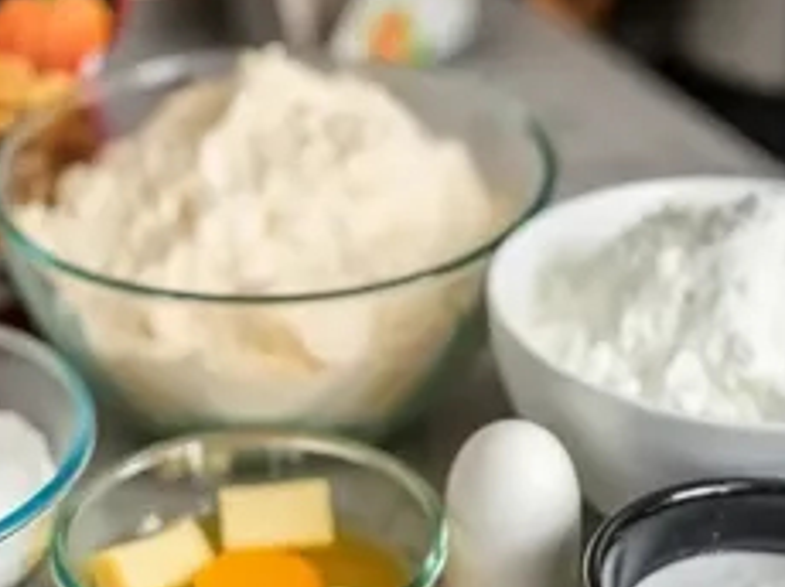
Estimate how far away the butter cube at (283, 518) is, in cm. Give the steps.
Edge pixels: (218, 522), (334, 513)
True span ≈ 5.0 cm
Span in the image = √((334 - 218)² + (522 - 513)²) = 116 px
Focal length ≈ 1990 px
Distance from the camera = focal length × true span / span in the image = 1990 × 5.0 / 116 = 85.8 cm
